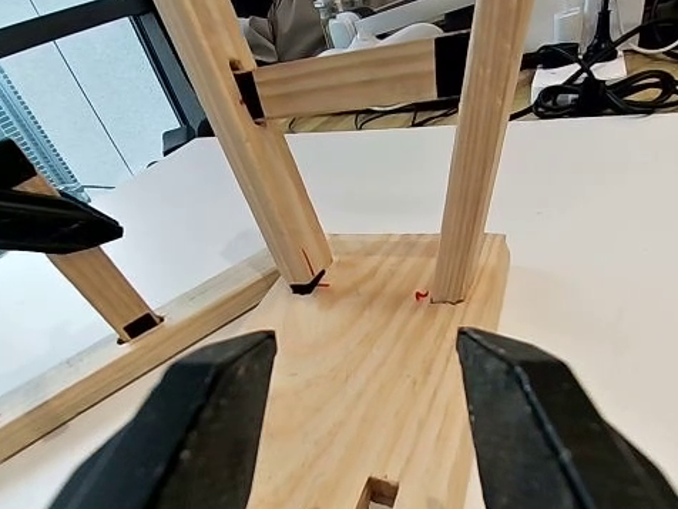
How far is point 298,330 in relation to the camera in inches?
9.35

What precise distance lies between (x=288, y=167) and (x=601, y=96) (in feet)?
1.124

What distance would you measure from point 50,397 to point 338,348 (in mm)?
178

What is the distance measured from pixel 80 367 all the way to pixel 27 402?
33 millimetres

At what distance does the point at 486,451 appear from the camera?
0.261 ft

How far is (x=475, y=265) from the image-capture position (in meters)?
0.220

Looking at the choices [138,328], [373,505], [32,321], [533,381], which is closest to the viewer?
[533,381]

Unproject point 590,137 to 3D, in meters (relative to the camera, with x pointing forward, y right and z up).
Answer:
(0.387, 0.222, 0.102)

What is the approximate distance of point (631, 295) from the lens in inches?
8.88

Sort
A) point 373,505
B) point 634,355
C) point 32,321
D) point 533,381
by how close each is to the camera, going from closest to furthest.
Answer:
point 533,381 < point 373,505 < point 634,355 < point 32,321

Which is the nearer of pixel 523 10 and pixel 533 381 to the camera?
pixel 533 381

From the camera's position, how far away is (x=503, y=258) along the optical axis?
0.814 feet

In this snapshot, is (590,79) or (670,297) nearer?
(670,297)

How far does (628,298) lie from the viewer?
0.224 meters

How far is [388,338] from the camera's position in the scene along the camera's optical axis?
21.4cm

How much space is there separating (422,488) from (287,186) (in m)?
0.173

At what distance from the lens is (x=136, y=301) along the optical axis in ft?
0.906

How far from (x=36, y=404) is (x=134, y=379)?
52 mm

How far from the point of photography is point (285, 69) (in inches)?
8.96

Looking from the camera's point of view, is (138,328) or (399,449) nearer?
(399,449)

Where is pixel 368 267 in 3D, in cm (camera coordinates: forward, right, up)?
(27.0, 1.8, -0.8)

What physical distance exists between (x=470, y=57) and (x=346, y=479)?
0.559 ft

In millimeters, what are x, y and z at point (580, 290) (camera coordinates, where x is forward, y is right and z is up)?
(239, 138, -20)
